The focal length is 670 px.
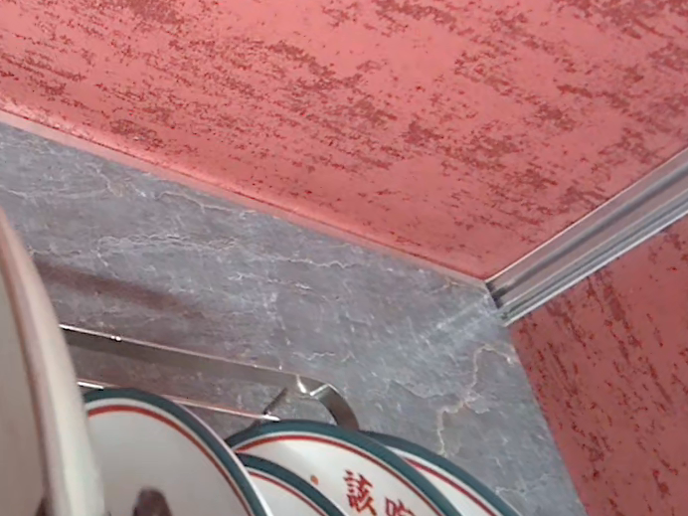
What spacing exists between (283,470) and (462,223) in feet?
1.65

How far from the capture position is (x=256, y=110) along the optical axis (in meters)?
0.56

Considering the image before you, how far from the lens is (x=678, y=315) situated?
756 mm

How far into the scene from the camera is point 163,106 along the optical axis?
1.740ft

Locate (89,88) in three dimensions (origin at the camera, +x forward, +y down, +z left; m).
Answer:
(0.495, -0.124, 0.194)

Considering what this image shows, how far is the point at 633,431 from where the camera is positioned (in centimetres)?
76.2

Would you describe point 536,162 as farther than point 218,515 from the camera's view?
Yes

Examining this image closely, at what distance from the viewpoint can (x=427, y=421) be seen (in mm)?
615

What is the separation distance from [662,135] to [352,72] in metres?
0.30

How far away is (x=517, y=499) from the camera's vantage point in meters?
0.64

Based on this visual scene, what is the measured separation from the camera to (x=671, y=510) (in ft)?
2.40

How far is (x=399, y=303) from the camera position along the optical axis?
682 millimetres

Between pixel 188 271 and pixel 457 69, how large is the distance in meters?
0.26

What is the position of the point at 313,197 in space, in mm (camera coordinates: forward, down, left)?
(666, -54, 32)

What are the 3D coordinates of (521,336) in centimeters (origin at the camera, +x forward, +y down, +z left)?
(86.0, 7.2, -17.0)

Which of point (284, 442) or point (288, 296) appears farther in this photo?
point (288, 296)

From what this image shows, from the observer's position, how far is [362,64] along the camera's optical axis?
55.0cm

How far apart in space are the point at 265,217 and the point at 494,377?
0.827ft

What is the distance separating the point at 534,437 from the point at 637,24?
1.091 ft

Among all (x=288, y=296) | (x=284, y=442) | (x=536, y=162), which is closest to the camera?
(x=284, y=442)

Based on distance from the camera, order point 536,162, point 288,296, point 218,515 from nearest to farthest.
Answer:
point 218,515 → point 288,296 → point 536,162

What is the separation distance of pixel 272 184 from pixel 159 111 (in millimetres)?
141
